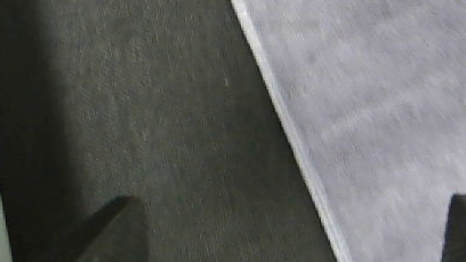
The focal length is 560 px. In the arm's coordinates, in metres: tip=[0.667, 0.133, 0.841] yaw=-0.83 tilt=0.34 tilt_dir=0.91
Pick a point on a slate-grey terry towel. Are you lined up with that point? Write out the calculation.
Slate-grey terry towel: at (448, 1)
Where the gripper would land: (305, 157)
Offset right in the image ≈ 0.057 m
Offset up in the image ≈ 0.066 m
Image right, in the arm's axes = (cos(yaw), sin(yaw)) = (cos(-0.83), sin(-0.83)) = (0.675, -0.738)
Image up, in the arm's axes = (-sin(yaw), cos(yaw)) = (0.738, 0.675)
Move = offset right × image right + offset up × image up = 0.057 × (0.675, -0.738) + 0.066 × (0.738, 0.675) = (0.087, 0.002) m
Target = tip + move = (0.667, 0.133) + (0.087, 0.002) = (0.754, 0.135) m
Distance to move = √(0.087² + 0.002²) = 0.087 m
Lined up (within 0.02 m)? 0.087 ≥ 0.02, so no
